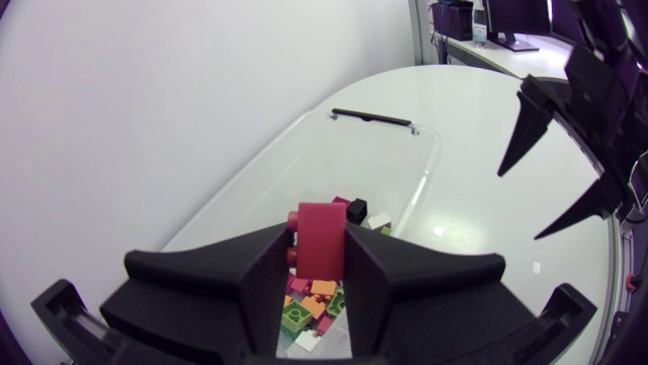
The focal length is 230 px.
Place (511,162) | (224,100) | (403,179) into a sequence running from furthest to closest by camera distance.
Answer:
(224,100) > (403,179) > (511,162)

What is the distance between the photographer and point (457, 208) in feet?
1.079

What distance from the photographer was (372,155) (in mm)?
294

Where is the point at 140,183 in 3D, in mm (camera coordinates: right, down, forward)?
(-363, 37, 377)

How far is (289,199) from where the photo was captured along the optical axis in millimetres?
310

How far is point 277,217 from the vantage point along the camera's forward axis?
301 millimetres

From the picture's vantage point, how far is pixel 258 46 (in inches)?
19.85

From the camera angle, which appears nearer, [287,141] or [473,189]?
[287,141]

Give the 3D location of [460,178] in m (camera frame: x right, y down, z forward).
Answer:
(0.272, 0.025, 0.367)

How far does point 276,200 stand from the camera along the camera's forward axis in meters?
0.294

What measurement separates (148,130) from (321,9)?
0.605 meters

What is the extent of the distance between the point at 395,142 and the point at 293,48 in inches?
18.58

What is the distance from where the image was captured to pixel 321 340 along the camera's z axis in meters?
0.111

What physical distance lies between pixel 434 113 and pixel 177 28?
0.633 meters

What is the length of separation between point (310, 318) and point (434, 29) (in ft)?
4.806

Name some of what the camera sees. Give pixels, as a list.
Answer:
- red brick (322,238)

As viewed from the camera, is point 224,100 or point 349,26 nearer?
point 224,100

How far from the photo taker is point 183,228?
45.9 centimetres
